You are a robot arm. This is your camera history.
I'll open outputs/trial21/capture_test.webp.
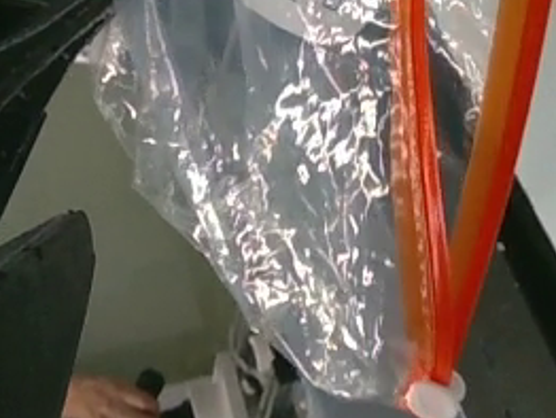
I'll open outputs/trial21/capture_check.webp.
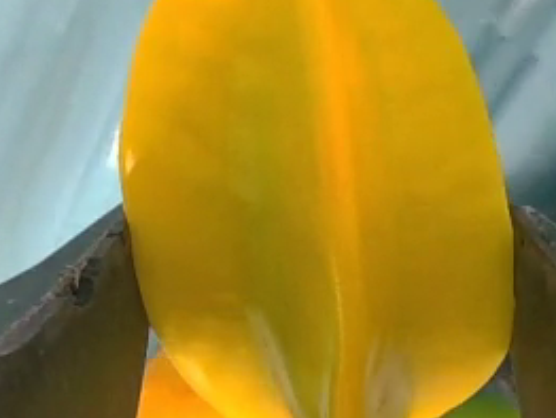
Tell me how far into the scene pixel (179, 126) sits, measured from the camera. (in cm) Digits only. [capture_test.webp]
27.4
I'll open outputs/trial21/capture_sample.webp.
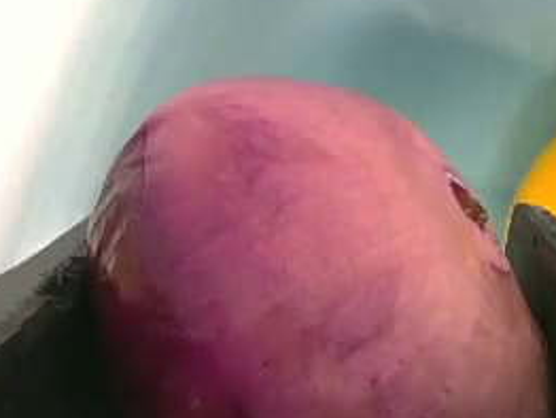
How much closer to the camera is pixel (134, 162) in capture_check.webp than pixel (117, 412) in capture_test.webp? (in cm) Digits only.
88.0
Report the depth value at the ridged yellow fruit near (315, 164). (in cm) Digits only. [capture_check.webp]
11.0
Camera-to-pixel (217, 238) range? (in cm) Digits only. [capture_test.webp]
26.6
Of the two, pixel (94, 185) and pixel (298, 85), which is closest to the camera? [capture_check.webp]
pixel (298, 85)
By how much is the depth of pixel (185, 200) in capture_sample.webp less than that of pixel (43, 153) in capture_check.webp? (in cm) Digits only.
12.7
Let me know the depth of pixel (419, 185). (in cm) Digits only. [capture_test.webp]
20.2
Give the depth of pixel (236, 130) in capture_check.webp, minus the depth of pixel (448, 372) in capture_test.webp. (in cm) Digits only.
-11.8
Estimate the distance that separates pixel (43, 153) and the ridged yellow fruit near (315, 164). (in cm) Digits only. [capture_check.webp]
14.1
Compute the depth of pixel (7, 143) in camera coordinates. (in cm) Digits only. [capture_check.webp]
23.2
